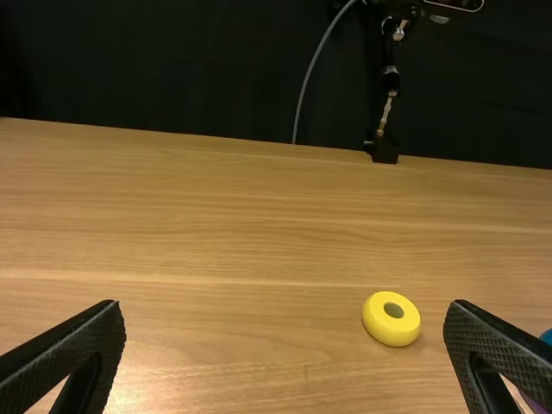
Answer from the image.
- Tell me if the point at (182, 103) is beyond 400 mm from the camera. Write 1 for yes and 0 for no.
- 1
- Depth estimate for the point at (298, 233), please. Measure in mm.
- 389 mm
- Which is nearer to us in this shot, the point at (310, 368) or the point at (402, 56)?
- the point at (310, 368)
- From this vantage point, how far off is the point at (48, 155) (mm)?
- 457 mm
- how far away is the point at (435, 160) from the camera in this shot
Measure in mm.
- 651 mm
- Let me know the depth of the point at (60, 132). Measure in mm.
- 525 mm
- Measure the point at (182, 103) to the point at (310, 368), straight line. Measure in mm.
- 523 mm
